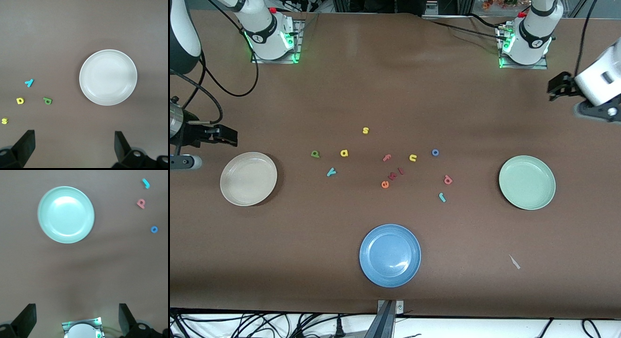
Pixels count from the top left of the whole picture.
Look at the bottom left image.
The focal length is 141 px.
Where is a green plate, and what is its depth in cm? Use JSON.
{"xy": [66, 214], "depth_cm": 51.0}
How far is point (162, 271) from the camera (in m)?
0.594
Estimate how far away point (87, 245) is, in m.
0.556
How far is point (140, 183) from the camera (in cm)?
48.5
